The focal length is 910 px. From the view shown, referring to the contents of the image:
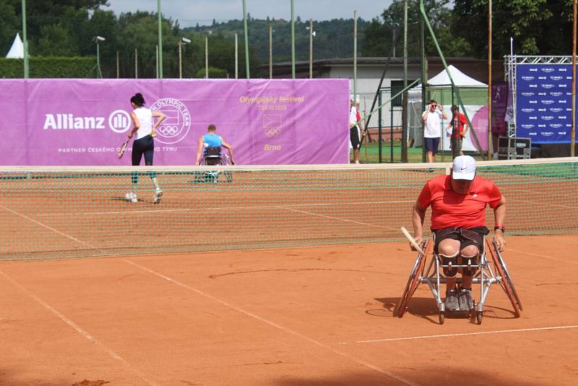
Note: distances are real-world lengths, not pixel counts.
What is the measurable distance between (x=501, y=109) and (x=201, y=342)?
2006cm

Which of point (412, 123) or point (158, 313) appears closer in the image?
point (158, 313)

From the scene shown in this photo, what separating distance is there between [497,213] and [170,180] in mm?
11734

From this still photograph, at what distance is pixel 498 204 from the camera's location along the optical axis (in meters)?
7.57

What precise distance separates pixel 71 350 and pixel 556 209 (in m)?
10.7

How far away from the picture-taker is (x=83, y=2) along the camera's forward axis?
7788 centimetres

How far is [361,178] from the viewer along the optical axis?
19.0m

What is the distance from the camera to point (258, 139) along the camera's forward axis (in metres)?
22.0

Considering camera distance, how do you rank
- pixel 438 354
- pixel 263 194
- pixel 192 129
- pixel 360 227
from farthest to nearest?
pixel 192 129 → pixel 263 194 → pixel 360 227 → pixel 438 354

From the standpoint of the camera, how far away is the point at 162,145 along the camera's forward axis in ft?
69.8

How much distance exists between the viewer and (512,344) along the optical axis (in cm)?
641

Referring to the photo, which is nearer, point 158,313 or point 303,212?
point 158,313

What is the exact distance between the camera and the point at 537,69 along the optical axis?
22375 millimetres

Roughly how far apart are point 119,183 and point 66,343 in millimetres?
9207

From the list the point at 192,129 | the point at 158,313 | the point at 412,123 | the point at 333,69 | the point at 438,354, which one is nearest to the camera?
the point at 438,354

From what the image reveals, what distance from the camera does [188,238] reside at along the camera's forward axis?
473 inches

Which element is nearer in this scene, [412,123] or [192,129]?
[192,129]

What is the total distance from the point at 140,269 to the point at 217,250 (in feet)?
5.25

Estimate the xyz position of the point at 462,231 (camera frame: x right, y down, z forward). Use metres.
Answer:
(1.39, 0.31, 7.28)

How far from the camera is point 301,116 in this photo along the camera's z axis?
22.2 metres

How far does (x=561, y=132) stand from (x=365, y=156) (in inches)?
272

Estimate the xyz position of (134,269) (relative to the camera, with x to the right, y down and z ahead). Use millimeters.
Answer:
(-1664, 818, 9789)

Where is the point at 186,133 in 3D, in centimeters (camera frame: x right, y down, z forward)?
(-240, -140, 2144)
